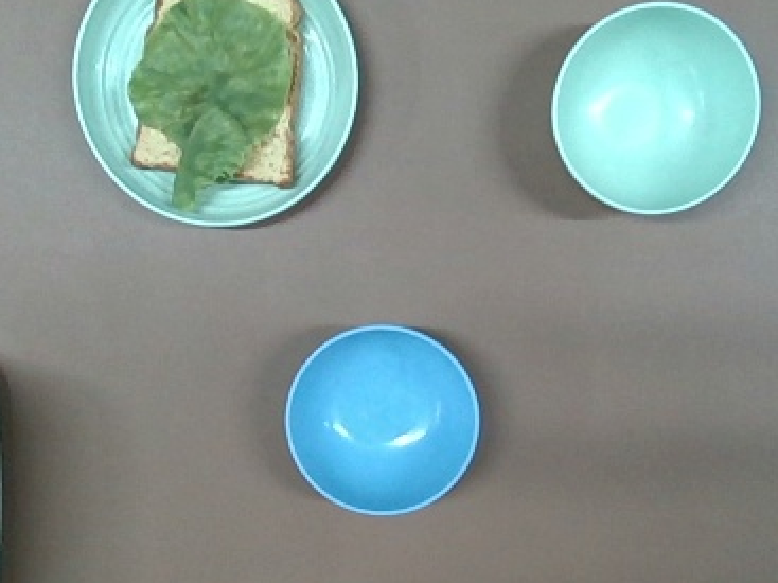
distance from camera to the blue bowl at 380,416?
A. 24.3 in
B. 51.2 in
A. 24.3 in
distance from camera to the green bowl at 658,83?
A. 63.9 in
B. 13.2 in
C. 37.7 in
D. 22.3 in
D. 22.3 in
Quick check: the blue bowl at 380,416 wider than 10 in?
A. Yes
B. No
B. No
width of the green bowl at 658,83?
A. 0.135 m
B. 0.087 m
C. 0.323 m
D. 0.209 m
A. 0.135 m
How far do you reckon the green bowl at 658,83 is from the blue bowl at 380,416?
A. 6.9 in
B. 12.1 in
B. 12.1 in
